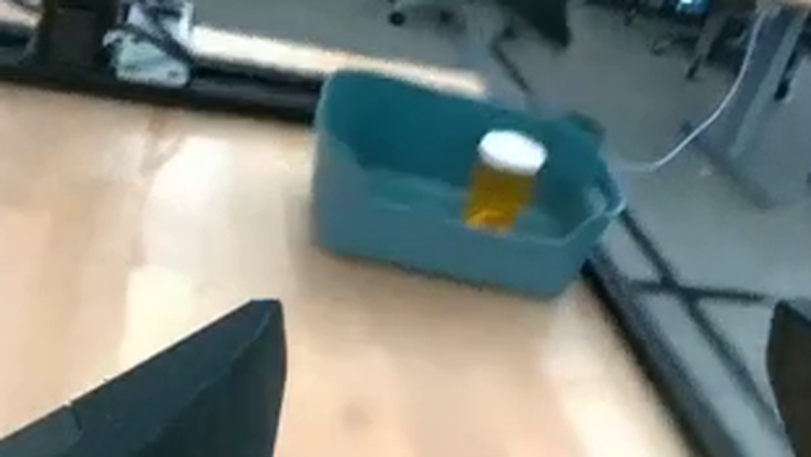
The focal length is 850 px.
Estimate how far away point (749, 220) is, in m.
2.902
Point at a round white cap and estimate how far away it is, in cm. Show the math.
Pixel: (507, 147)
Endpoints: (482, 142), (543, 163)
Apparent span = √((543 - 482)² + (163 - 142)²) = 65 px
True span ≈ 4.5 cm
Distance from the camera = focal length · true span / apparent span = 850 · 4.5 / 65 = 58.8 cm
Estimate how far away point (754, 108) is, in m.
3.338
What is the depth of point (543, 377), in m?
0.488
